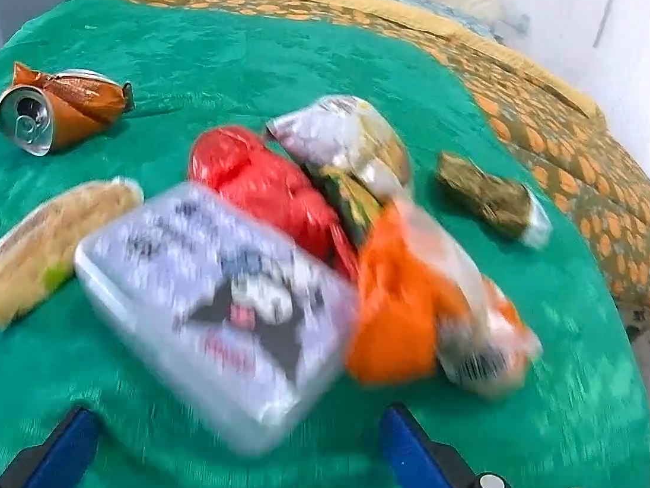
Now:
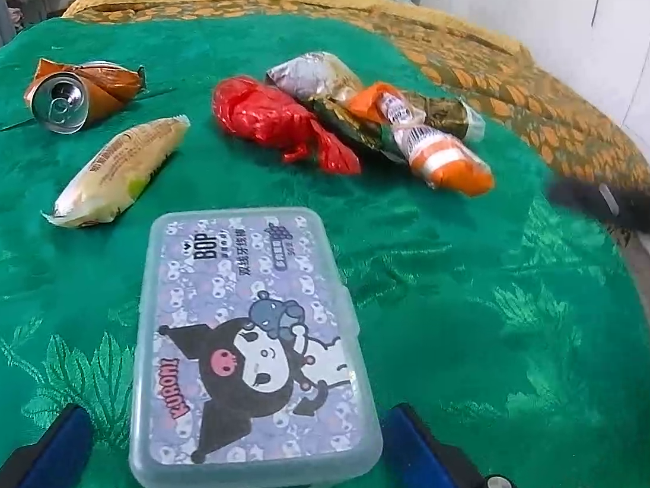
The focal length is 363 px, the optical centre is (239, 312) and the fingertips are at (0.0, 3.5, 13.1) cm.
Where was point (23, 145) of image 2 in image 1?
out of view
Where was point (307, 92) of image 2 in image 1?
[320, 161]
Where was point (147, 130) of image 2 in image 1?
[84, 200]
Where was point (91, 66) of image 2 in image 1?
[72, 76]
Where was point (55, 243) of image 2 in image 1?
out of view
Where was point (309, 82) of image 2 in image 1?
[324, 147]
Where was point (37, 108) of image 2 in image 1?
[4, 122]
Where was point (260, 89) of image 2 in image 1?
[249, 154]
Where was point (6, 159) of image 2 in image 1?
out of view
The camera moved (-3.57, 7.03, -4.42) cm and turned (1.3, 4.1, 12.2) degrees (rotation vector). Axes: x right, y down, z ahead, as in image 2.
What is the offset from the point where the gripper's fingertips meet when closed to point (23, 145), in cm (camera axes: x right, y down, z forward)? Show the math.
In image 1: out of view, so can't triangulate
Depth: about 22.6 cm
Right of the camera: about -17.0 cm
Down from the camera: about -13.2 cm
From the fingertips = (right, down, depth) - fingertips = (-17.0, -13.2, 22.6) - (0.0, 3.5, 13.1) = (-17.0, -16.7, 9.5) cm
Would the fingertips close on that exact spot? no
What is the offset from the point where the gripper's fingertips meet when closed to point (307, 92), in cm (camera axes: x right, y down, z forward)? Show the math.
In image 1: (320, 161)
Lens distortion: too large to triangulate
Depth: about 20.9 cm
Right of the camera: about 4.6 cm
Down from the camera: about -14.8 cm
From the fingertips = (right, down, depth) - fingertips = (4.6, -14.8, 20.9) - (0.0, 3.5, 13.1) = (4.6, -18.3, 7.8) cm
Would the fingertips close on that exact spot? no
